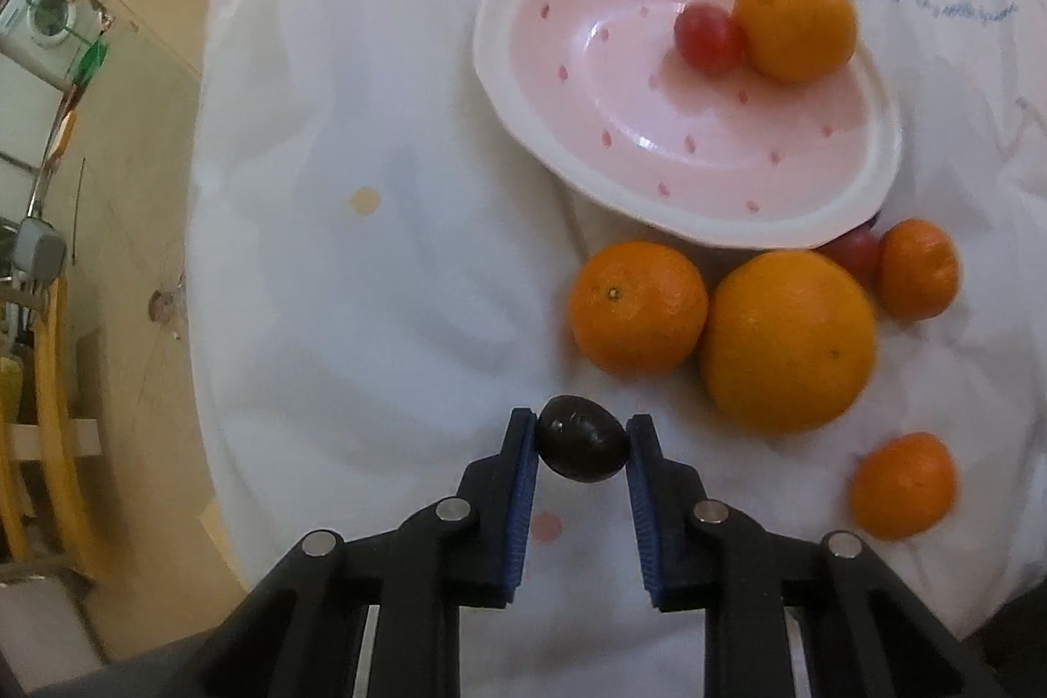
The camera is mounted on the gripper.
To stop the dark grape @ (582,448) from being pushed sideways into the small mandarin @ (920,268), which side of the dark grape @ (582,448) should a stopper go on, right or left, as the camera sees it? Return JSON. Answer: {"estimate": "right"}
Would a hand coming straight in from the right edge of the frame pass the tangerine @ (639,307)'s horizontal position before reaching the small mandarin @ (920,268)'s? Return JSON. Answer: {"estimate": "no"}
